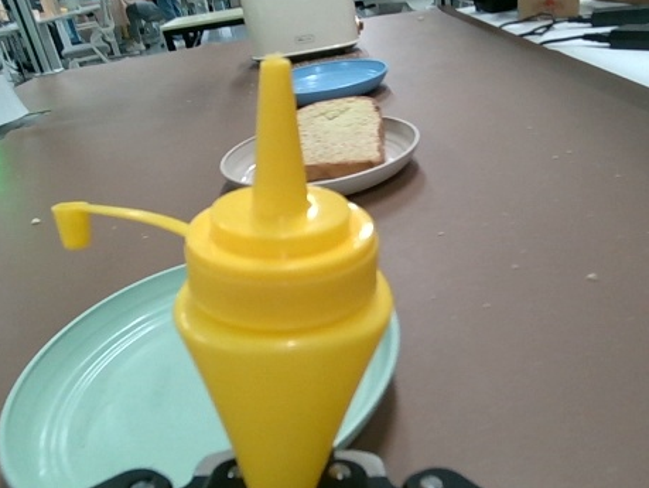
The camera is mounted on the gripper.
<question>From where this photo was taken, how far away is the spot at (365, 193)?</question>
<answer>around 494 millimeters</answer>
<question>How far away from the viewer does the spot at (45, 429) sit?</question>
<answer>around 268 millimeters</answer>
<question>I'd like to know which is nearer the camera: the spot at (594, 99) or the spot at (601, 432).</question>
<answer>the spot at (601, 432)</answer>
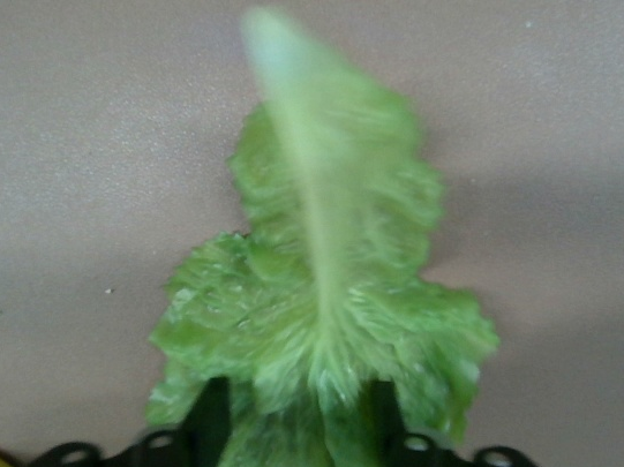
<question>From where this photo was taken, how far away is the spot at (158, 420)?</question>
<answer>around 157 millimeters</answer>
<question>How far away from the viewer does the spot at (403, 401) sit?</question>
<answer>around 135 millimeters</answer>
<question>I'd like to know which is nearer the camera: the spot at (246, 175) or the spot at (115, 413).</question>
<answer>the spot at (246, 175)</answer>
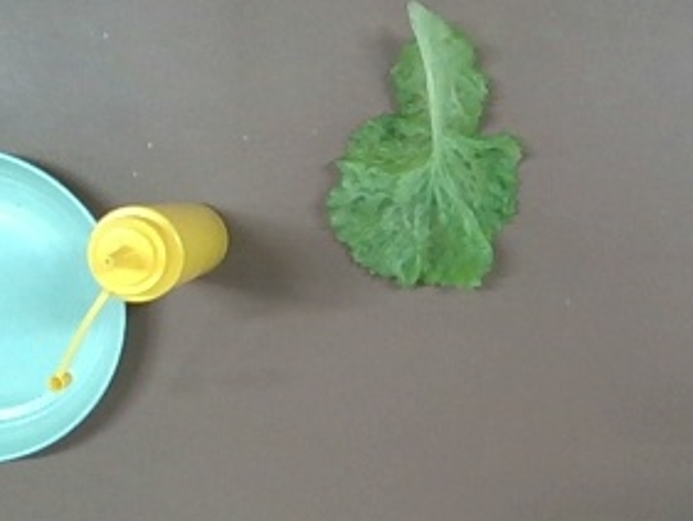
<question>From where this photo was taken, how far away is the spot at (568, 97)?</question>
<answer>around 600 millimeters</answer>
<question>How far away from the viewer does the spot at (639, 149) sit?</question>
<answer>around 599 millimeters</answer>
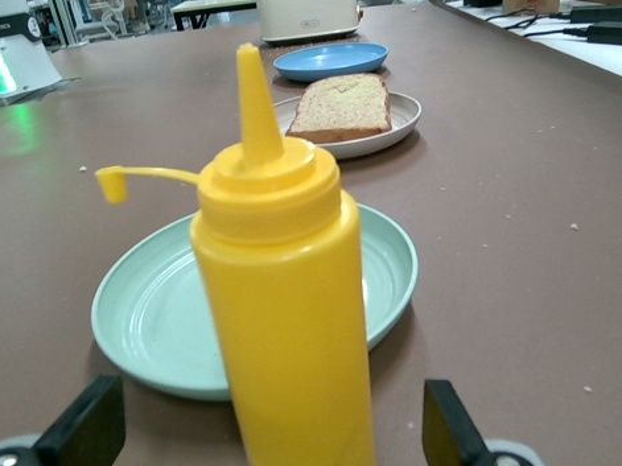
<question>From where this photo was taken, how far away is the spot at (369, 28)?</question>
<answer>around 1239 millimeters</answer>
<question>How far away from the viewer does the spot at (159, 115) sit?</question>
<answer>around 758 millimeters</answer>
